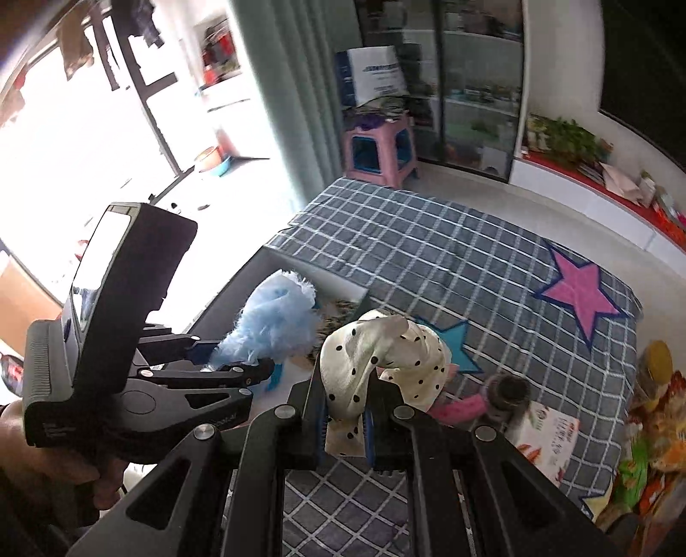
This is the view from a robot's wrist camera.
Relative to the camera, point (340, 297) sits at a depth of 16 inches.
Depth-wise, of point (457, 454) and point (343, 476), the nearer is point (457, 454).
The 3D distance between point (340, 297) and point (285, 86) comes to 41 inches.
